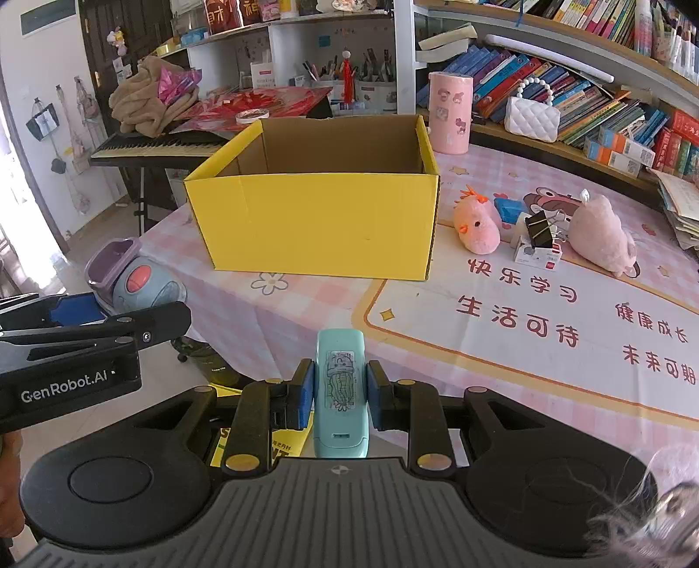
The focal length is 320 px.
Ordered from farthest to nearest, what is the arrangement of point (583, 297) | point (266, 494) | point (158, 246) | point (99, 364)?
point (158, 246) > point (583, 297) > point (99, 364) > point (266, 494)

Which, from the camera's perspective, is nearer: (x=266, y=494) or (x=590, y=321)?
(x=266, y=494)

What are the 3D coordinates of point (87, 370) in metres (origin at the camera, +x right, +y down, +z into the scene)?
(-0.080, 0.026, 0.080)

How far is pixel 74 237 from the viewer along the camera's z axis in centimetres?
192.3

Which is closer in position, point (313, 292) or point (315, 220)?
point (315, 220)

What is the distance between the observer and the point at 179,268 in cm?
37.4

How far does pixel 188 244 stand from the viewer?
0.41 m

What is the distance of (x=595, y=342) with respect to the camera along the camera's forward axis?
0.824 feet

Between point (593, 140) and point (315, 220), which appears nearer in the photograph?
point (315, 220)

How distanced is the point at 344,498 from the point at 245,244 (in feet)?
1.01

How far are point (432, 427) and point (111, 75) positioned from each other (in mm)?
2528

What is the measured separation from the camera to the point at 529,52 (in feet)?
1.54

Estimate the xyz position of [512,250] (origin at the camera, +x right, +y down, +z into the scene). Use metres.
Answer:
(0.215, -0.048, 0.357)

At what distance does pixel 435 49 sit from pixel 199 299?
70.2 centimetres

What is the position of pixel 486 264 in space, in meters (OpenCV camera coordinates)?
(0.169, -0.029, 0.341)

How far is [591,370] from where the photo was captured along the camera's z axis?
0.23 meters

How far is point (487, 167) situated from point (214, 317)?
1.750 feet

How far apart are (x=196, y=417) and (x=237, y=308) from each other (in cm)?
28.4

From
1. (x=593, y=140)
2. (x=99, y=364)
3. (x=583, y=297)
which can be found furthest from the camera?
(x=593, y=140)

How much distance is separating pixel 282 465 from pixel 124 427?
39 millimetres

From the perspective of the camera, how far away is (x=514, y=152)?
1.988 ft

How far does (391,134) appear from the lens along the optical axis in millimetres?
415

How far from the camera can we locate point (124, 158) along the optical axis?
81.6 cm
